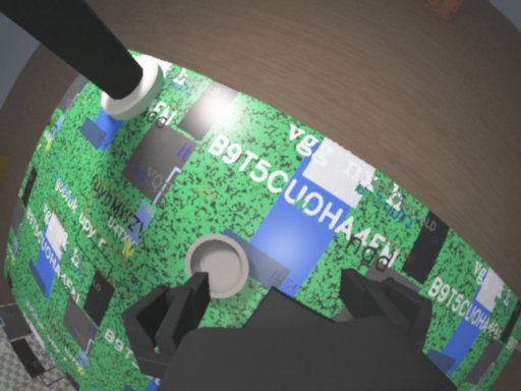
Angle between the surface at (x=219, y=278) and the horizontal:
2°
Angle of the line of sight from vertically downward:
10°
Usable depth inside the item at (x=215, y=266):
1.1 cm
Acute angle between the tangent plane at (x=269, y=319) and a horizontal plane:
0°
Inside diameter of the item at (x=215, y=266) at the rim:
4.6 cm
